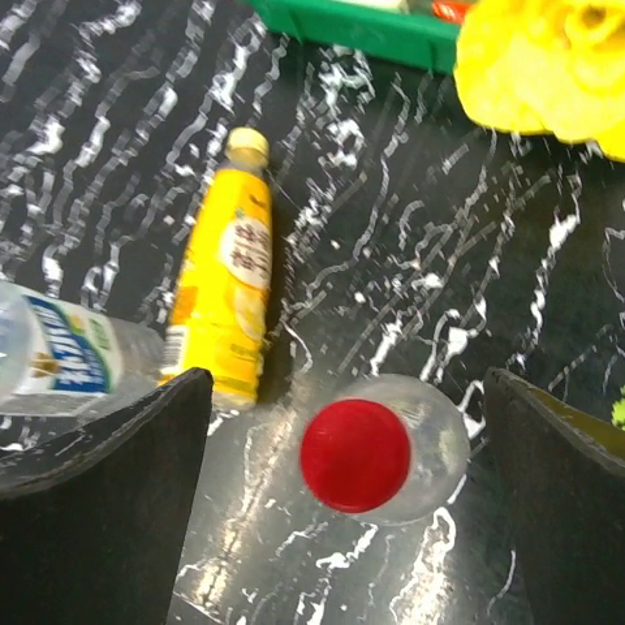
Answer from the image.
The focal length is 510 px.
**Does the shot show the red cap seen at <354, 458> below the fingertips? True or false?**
True.

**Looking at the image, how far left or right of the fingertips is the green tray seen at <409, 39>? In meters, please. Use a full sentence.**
The left/right displacement of the green tray seen at <409, 39> relative to the tool tip is 0.044 meters to the right.

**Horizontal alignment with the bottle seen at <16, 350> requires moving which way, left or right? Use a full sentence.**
In the photo, the bottle seen at <16, 350> is found to the left of the gripper.

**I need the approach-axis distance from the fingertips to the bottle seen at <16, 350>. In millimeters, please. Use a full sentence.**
Counting only the direction the gripper points, the bottle seen at <16, 350> is ahead of the jaw tips by 77 millimeters.

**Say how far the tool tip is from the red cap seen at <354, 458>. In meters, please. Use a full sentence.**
From the end effector fingertips to the red cap seen at <354, 458> it is 0.021 meters.

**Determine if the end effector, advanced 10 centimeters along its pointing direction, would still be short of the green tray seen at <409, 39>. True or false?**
True

